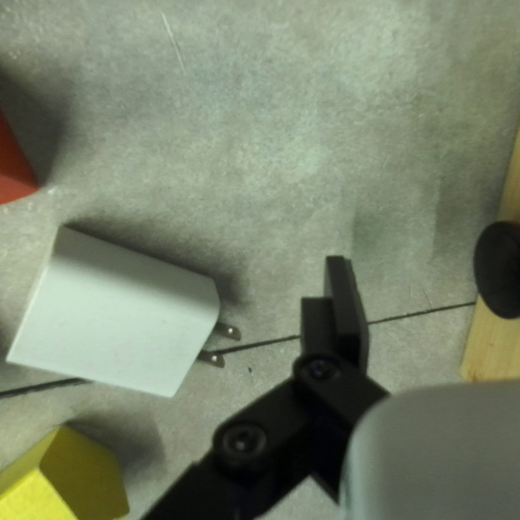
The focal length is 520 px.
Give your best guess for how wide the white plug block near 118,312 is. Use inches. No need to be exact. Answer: 2 inches.
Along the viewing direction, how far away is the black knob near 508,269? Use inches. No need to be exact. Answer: 6 inches.
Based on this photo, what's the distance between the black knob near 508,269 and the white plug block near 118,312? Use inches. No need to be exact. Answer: 5 inches.
